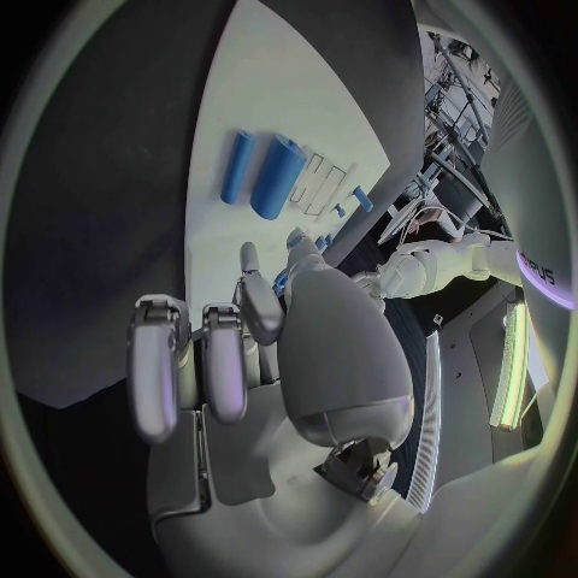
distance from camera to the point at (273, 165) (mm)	119
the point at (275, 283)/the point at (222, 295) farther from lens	point at (275, 283)
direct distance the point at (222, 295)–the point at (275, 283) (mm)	151
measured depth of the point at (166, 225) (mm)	119
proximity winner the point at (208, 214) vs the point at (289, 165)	point at (289, 165)
